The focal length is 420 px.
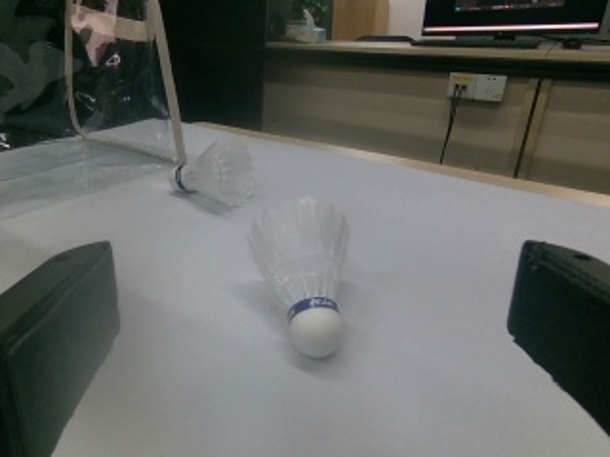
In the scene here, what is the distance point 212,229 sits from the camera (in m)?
0.326

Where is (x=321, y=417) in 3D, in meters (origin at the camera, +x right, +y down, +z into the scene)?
(0.006, 0.079, 0.173)

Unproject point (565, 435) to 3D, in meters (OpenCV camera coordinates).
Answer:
(0.103, 0.082, 0.171)

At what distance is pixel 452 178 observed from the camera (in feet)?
1.448

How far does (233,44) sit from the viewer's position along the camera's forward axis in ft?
3.768

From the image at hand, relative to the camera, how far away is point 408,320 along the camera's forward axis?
23.2 centimetres

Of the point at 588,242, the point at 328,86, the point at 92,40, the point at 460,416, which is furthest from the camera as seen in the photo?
the point at 328,86

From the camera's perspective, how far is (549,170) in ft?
3.645

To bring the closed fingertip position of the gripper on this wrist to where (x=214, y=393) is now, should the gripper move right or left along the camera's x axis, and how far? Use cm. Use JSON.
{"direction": "left", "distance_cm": 4.1}

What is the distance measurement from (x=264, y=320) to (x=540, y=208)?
0.923 ft

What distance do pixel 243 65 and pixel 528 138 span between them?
0.794 metres

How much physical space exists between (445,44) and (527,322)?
4.318 ft

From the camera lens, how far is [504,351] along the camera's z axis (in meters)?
0.213

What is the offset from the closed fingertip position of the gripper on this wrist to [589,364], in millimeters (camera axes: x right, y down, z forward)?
(48, 17, -38)

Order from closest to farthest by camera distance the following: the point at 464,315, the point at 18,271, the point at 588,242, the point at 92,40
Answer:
the point at 464,315, the point at 18,271, the point at 588,242, the point at 92,40

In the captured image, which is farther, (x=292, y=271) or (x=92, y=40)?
(x=92, y=40)

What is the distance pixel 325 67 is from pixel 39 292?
1.378 m

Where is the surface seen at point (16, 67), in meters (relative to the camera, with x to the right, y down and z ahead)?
(-0.238, -0.133, 0.323)

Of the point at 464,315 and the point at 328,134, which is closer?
the point at 464,315

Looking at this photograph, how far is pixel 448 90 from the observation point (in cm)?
115.7

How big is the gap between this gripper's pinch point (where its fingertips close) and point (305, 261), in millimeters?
104

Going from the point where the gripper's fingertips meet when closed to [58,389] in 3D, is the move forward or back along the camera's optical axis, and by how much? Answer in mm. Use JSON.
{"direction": "back", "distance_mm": 51}

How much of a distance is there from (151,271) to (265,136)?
40.2cm

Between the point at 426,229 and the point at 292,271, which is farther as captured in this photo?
the point at 426,229

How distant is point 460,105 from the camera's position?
1167 mm

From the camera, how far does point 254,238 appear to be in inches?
9.48

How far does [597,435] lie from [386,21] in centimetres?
213.8
